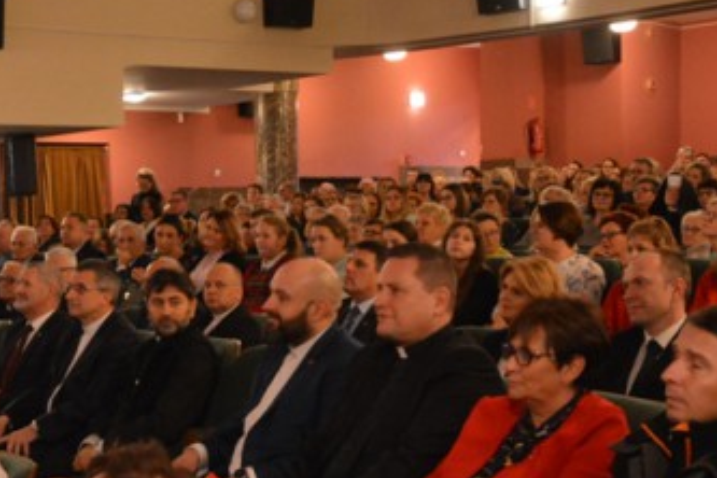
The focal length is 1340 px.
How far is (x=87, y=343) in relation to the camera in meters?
4.53

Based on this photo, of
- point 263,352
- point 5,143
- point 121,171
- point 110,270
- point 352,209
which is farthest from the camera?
point 121,171

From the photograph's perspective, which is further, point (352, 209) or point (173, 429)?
point (352, 209)

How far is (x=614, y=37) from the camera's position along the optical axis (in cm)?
1563

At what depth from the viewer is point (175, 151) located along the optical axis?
15.7m

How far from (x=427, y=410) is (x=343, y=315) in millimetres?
1969

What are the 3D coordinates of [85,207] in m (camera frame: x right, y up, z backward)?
(-2.94, 0.34, -14.36)

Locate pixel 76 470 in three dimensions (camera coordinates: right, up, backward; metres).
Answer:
(-0.93, -0.76, -4.32)

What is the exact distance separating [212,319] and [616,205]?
353 centimetres

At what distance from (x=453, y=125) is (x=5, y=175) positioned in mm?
7838

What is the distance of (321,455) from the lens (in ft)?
11.0

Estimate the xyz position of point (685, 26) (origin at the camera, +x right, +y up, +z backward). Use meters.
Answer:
(3.92, 2.54, -16.92)

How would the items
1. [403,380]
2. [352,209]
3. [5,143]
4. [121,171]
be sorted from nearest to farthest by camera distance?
[403,380], [352,209], [5,143], [121,171]

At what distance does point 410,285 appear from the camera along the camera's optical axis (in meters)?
3.13

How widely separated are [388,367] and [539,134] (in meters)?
12.8

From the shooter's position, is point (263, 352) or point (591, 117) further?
point (591, 117)

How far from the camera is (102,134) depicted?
14.9 m

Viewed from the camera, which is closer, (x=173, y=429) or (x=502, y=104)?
(x=173, y=429)

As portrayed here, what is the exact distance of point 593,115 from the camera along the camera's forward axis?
52.1 feet

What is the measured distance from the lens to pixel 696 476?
7.41 ft

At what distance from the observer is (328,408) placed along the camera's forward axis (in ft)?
11.2

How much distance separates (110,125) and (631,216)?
645 centimetres

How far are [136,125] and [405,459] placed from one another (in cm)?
1278
